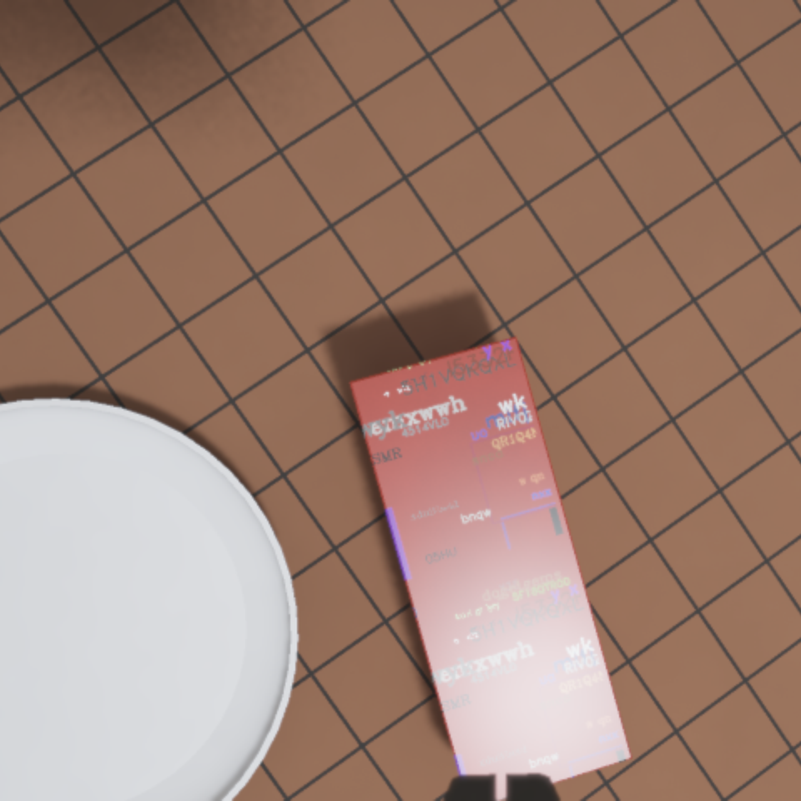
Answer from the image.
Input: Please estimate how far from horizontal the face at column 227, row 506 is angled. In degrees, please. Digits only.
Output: 26
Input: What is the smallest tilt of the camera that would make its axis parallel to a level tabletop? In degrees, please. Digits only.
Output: 89
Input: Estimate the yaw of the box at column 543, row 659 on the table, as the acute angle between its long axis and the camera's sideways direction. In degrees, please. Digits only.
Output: 74
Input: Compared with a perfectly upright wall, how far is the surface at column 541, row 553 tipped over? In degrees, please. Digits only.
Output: 90
